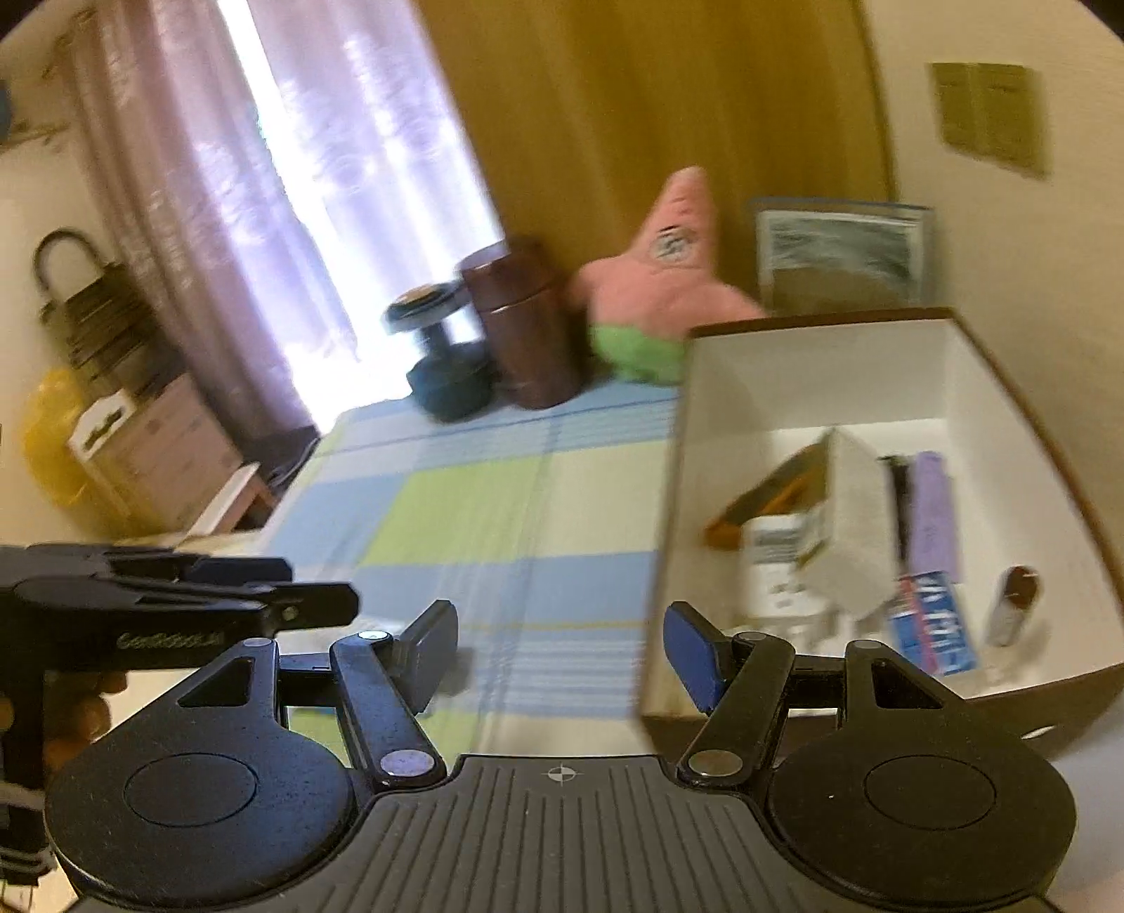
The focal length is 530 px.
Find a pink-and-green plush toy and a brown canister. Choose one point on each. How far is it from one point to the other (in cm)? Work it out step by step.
Pink-and-green plush toy: at (645, 296), depth ≈ 51.3 cm
Brown canister: at (513, 283), depth ≈ 54.8 cm
Offset across the image ≈ 14.3 cm
Depth offset = 54.8 - 51.3 = 3.5 cm
Distance = √(offset across the image² + depth offset²) = √(14.3² + 3.5²) = 14.7 cm
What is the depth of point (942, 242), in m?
0.408
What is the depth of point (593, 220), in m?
0.574
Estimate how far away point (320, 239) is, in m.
1.434
